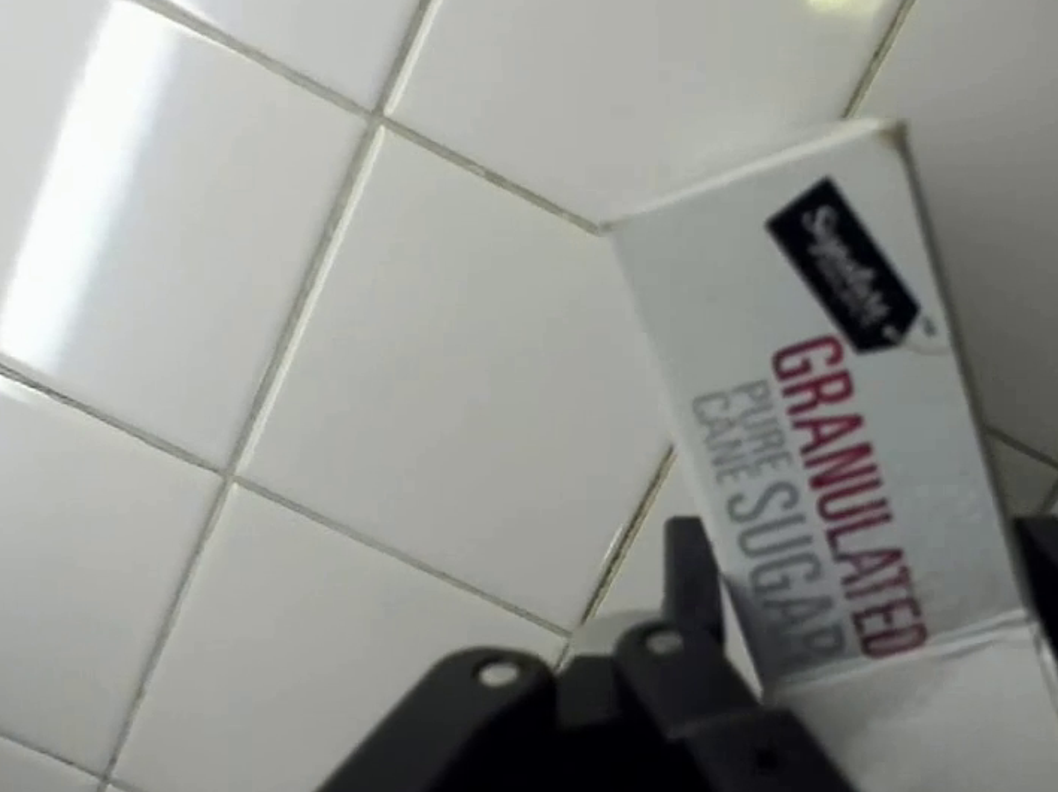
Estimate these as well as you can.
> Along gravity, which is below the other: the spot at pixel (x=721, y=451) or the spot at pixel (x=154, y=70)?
The spot at pixel (x=154, y=70).
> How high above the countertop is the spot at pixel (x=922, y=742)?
About 16.9 centimeters.
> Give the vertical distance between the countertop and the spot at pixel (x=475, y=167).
About 0.0 centimeters.
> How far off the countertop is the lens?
About 30.2 centimeters.
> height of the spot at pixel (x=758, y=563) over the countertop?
About 16.2 centimeters.
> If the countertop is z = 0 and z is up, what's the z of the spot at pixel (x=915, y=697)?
About 16.6 centimeters.
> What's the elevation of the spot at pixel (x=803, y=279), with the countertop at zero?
About 16.2 centimeters.
